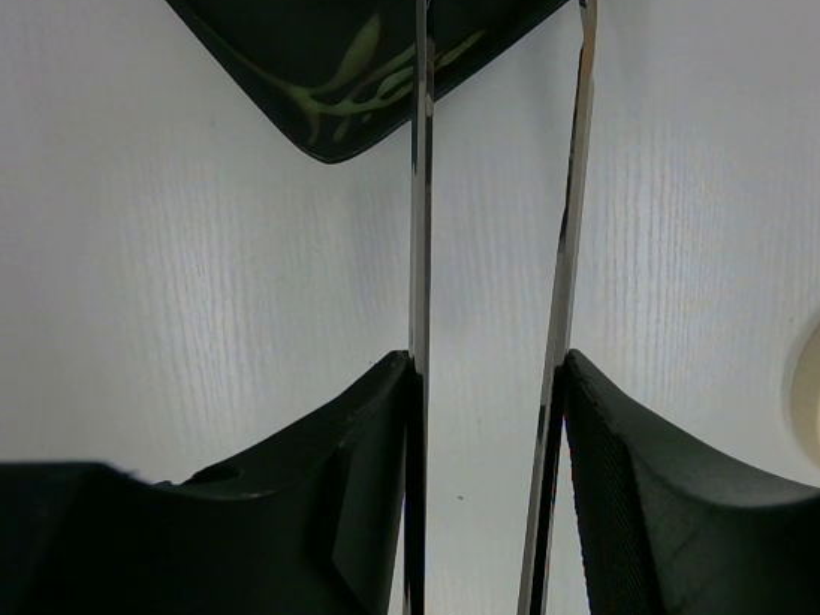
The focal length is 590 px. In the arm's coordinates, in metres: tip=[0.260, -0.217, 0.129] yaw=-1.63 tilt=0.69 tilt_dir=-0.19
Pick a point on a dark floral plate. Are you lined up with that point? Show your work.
Dark floral plate: at (304, 11)
Going straight down, the gripper lands at: (458, 285)
Offset right in the picture ≈ -0.059 m
Offset up in the picture ≈ 0.111 m
Picture right, in the arm's axes = (cos(yaw), sin(yaw)) = (cos(-1.63), sin(-1.63)) = (-0.059, -0.998)
Picture up, in the arm's axes = (-sin(yaw), cos(yaw)) = (0.998, -0.059)
Move = offset right · picture right + offset up · picture up = -0.059 · (-0.059, -0.998) + 0.111 · (0.998, -0.059) = (0.114, 0.052) m
Target = tip + move = (0.260, -0.217) + (0.114, 0.052) = (0.374, -0.165) m
Length of the move = √(0.114² + 0.052²) = 0.125 m
Lined up (within 0.02 m)? 0.125 ≥ 0.02, so no
